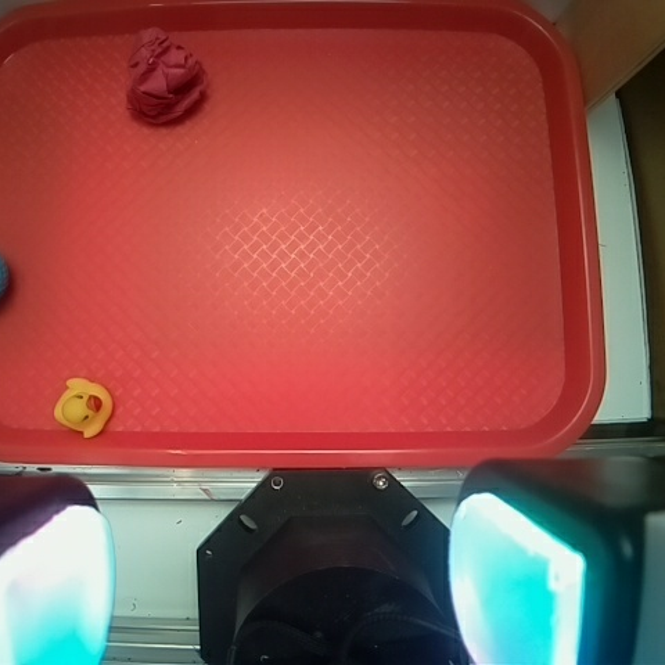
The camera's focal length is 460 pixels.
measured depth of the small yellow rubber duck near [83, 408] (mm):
263
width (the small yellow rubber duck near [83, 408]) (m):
0.03
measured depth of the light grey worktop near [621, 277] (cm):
28
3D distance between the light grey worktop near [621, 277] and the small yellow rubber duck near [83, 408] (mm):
349
